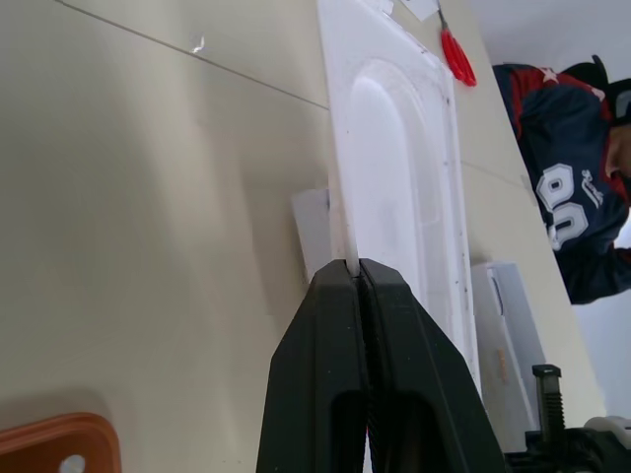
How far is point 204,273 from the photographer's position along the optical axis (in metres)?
0.17

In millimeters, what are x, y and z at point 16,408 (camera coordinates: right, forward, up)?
(-88, 113, -51)

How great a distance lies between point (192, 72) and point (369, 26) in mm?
99

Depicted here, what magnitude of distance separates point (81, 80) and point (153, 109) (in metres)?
0.03

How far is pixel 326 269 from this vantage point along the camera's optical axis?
8.8 centimetres

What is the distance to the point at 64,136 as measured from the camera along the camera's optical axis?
0.480 ft

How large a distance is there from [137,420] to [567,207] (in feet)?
3.21

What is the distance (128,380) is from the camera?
5.40 inches

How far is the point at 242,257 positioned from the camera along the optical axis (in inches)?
7.47

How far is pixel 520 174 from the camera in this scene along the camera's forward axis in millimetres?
672

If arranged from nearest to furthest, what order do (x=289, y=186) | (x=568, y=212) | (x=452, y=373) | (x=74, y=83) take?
(x=452, y=373) < (x=74, y=83) < (x=289, y=186) < (x=568, y=212)

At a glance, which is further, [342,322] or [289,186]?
[289,186]

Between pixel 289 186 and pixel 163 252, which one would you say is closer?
pixel 163 252

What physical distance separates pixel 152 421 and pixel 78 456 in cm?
2.6

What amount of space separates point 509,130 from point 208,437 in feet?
2.40

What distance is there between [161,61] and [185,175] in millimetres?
60

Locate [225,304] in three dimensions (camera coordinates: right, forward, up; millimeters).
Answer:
(-41, 176, -30)

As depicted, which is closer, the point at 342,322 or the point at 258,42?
the point at 342,322

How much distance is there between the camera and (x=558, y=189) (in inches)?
33.93

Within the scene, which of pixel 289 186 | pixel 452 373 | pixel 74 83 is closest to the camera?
pixel 452 373

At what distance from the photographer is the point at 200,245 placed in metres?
0.18

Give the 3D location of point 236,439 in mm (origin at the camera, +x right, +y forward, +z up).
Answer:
(-33, 161, -84)

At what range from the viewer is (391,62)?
16.6 centimetres
